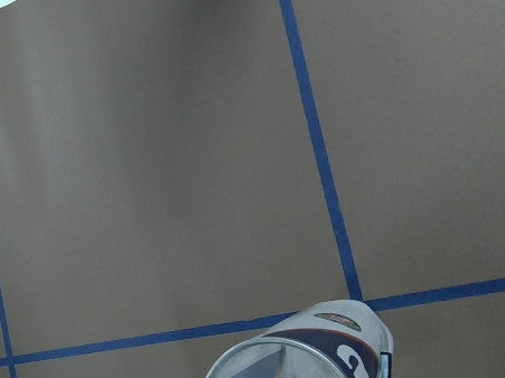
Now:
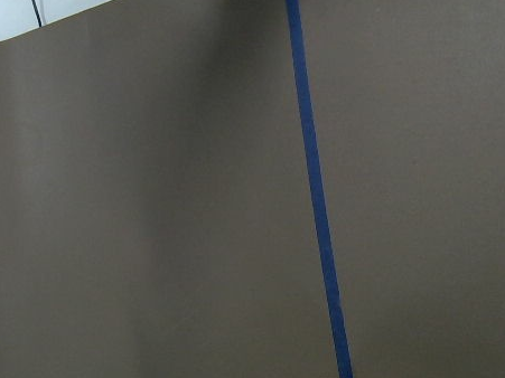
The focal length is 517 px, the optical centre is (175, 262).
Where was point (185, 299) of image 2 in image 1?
[196, 224]
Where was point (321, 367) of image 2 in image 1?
[328, 270]
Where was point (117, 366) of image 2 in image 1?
[140, 295]
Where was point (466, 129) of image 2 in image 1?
[447, 21]
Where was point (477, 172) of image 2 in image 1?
[461, 62]
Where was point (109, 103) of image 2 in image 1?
[108, 49]
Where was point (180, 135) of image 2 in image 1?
[177, 70]
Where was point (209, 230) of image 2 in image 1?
[213, 156]
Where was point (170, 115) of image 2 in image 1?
[166, 52]
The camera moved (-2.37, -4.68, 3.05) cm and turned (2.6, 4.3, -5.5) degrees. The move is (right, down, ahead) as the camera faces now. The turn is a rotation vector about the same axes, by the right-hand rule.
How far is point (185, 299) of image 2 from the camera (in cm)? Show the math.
Same point in image 1: (196, 224)
Lens distortion: small
Corrected for the turn = (196, 224) rotated by (-2.6, -4.3, 5.5) degrees = (160, 248)
Shift in y = 248 - 299 = -51 px
Pixels from centre = 248 - 262 = -14 px
Depth = (focal length * move down - pixels from centre * move ahead) / shift = (517 * (-4.68) - (-14) * 3.05) / (-51) = (-2419.56 - (-42.7)) / (-51) = -2376.86 / (-51) = 46.6 cm
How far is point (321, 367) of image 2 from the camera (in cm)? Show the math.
Same point in image 1: (328, 270)
Lens distortion: small
Corrected for the turn = (328, 270) rotated by (-2.6, -4.3, 5.5) degrees = (284, 306)
Shift in y = 306 - 367 = -61 px
Pixels from centre = 306 - 262 = 44 px
Depth = (focal length * move down - pixels from centre * move ahead) / shift = (517 * (-4.68) - 44 * 3.05) / (-61) = (-2419.56 - 134.2) / (-61) = -2553.76 / (-61) = 41.9 cm
